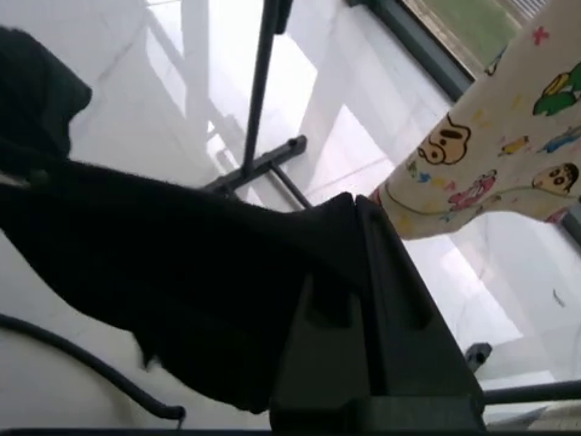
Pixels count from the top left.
Query: Please tell me whether the spot at pixel (362,101) or the spot at pixel (524,279) is farther from the camera.
Result: The spot at pixel (362,101).
Query: Tell me the distance from the viewpoint to the spot at pixel (326,78). Give it in inches.
Result: About 47 in.
Query: depth of the spot at pixel (282,46)
Give it in inches.
Result: About 48 in.
Query: In this picture, how far from the camera is the spot at pixel (471,23)? Give it in inches.
Result: About 47 in.
Query: Find the depth of the spot at pixel (285,51). Give it in inches.
Result: About 48 in.
Query: How much distance lies between the spot at pixel (326,78) and the spot at pixel (116,59), point to point? Give it in inches.
Result: About 23 in.
Query: Camera-to-spot at pixel (116,59) range? Give it in inches.
Result: About 43 in.
